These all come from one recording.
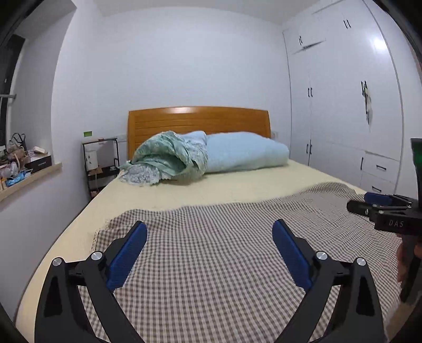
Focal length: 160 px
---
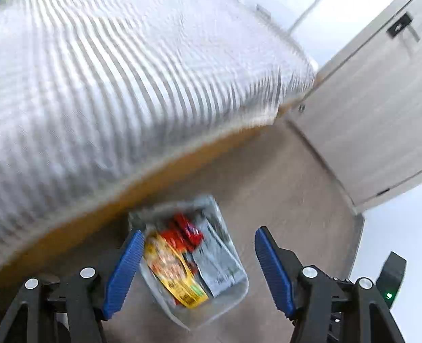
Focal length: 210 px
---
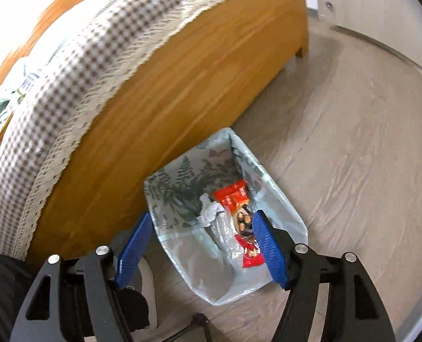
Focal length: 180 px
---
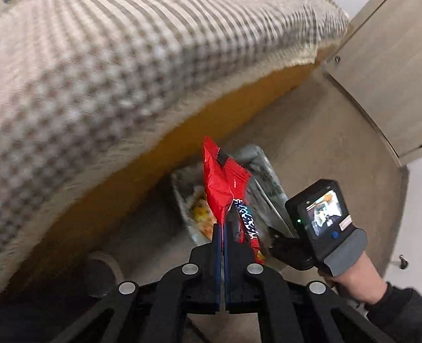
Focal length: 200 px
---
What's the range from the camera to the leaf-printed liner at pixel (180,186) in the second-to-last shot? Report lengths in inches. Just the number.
16.6
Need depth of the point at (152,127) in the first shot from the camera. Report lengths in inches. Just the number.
63.1
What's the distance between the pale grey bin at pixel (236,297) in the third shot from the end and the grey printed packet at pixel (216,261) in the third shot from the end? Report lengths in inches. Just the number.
4.1
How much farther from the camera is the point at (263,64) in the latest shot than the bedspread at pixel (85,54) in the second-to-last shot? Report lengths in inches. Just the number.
3.1
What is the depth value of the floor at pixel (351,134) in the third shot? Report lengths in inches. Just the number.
15.8
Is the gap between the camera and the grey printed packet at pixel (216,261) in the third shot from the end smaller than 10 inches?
no
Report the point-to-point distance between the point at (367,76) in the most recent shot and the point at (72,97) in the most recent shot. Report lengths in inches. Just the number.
47.8
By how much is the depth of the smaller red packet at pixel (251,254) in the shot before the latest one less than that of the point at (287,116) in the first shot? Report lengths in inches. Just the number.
66.9
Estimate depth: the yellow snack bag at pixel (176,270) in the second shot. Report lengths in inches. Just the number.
18.8
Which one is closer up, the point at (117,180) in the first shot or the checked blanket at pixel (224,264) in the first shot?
checked blanket at pixel (224,264) in the first shot
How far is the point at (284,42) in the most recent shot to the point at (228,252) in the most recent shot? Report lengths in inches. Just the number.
9.9
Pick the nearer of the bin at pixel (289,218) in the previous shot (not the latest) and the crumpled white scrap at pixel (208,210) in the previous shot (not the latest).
bin
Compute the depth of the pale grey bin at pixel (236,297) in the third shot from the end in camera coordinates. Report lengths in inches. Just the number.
16.4
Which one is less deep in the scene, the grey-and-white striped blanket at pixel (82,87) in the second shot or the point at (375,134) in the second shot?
grey-and-white striped blanket at pixel (82,87) in the second shot
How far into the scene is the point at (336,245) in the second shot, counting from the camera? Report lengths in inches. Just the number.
36.8
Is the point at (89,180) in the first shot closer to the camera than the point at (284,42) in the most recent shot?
no
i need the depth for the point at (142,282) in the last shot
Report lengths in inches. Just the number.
17.7
